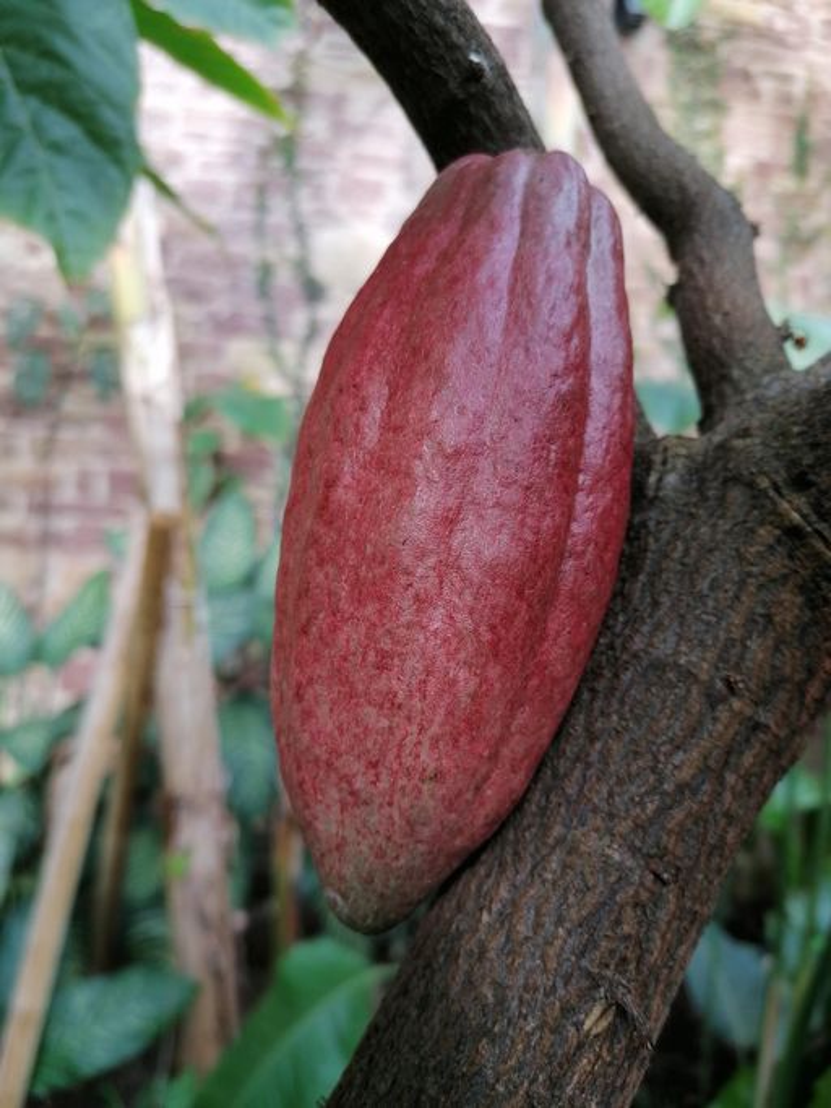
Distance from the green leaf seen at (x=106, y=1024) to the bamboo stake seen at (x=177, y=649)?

31.7cm.

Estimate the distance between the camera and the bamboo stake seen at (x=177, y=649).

115.1cm.

